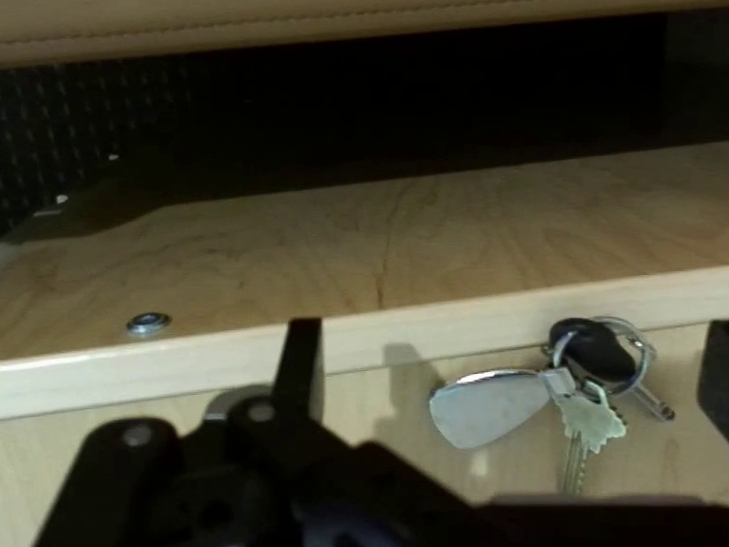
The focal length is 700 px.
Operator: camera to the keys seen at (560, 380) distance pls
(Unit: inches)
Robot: 9 in
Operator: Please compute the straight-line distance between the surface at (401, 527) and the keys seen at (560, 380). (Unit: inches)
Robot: 6 in
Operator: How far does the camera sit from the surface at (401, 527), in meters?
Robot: 0.08 m
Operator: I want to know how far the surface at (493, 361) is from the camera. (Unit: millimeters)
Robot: 221 mm
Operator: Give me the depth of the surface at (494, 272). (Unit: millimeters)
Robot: 229 mm
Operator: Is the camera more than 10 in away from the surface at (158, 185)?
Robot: yes
